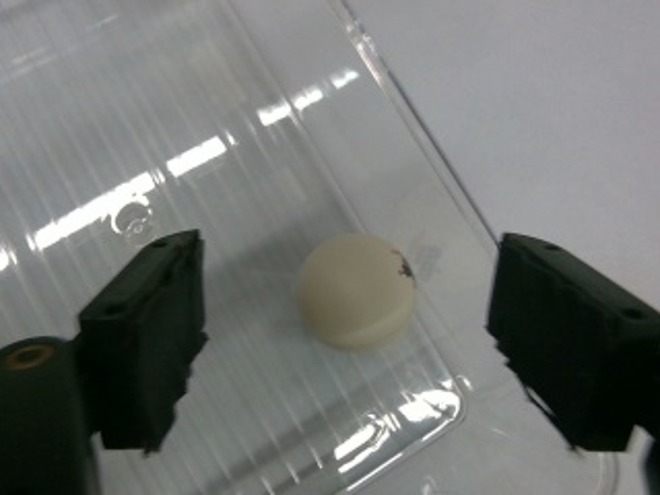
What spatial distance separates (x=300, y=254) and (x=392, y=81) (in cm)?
8.3

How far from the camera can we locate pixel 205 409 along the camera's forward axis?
16.4 cm

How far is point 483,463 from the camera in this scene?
177mm

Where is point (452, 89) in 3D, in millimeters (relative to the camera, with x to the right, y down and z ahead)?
(52, -67, 191)

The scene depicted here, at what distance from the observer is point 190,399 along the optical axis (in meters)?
0.16

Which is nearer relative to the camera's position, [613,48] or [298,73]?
[298,73]

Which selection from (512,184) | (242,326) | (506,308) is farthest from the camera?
(512,184)

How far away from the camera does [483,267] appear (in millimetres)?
185

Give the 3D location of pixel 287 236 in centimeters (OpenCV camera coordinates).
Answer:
(-1.7, -0.4, 17.5)

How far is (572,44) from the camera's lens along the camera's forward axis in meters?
0.20

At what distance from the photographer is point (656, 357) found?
0.236ft

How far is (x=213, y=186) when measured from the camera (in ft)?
0.57

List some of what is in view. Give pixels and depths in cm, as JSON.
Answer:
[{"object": "ribbed tray floor", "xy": [75, 155], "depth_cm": 16.6}]

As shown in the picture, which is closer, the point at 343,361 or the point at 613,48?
the point at 343,361

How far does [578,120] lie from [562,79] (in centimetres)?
1.9

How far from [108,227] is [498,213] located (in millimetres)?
156

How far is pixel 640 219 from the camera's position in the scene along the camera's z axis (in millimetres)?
197
